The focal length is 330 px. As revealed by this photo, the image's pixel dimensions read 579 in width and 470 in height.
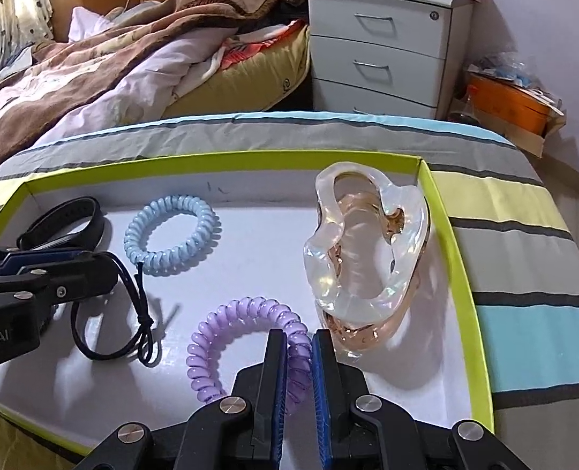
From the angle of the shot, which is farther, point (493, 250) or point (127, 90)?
point (127, 90)

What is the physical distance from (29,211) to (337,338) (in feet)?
0.783

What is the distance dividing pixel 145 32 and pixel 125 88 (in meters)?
0.489

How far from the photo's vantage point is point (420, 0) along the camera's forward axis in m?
0.585

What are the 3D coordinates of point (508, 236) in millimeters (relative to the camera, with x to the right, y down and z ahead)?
(128, -1, 163)

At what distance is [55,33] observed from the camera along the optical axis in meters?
1.658

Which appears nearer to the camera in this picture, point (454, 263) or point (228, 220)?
point (454, 263)

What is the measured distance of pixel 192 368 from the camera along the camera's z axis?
121mm

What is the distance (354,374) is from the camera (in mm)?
91

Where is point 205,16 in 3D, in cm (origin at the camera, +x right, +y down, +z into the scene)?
(-21.7, -56.6, 69.6)

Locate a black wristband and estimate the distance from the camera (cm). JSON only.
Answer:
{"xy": [67, 219], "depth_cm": 18.7}

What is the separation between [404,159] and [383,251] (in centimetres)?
5.0

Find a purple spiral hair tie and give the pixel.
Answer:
[240, 326]

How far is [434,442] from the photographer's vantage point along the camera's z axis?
60 mm

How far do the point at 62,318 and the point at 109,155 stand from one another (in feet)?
0.538

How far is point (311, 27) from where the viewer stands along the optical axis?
0.796 m

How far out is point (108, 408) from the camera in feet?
0.368

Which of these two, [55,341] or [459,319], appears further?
[55,341]

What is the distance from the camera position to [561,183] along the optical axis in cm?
96.0

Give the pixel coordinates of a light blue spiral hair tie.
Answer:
(170,235)
